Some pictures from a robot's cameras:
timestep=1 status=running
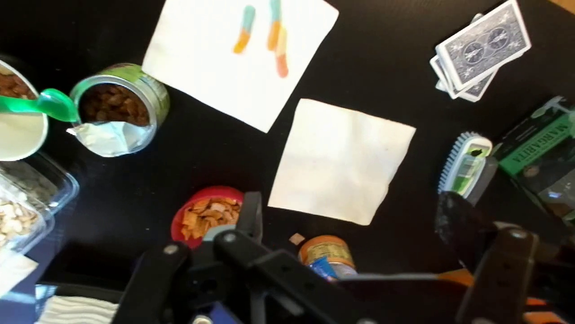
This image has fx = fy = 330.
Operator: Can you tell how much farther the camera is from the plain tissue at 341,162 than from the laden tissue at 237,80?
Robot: 6.8 centimetres
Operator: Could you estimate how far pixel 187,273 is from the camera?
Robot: 10.3 centimetres
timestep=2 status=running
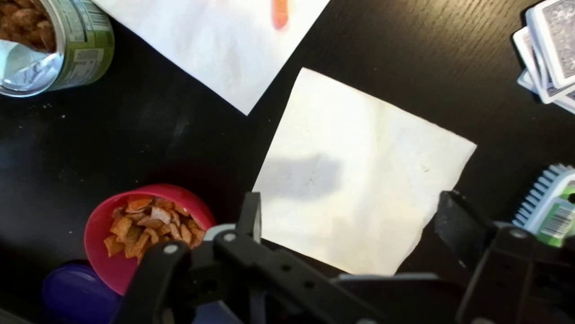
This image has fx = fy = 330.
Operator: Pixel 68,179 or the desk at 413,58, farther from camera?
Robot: pixel 68,179
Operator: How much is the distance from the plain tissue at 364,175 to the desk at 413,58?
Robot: 10.8 centimetres
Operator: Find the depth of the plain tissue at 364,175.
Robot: 30.4 centimetres
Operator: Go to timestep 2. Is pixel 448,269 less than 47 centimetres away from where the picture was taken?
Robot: yes
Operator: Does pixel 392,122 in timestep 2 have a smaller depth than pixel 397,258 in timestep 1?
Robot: yes
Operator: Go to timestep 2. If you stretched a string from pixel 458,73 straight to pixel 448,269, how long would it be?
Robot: 19.3 centimetres
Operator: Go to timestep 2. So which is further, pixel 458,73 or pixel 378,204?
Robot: pixel 378,204
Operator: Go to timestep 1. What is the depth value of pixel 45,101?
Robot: 30.7 centimetres
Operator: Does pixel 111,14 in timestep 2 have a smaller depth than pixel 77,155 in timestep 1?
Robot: yes
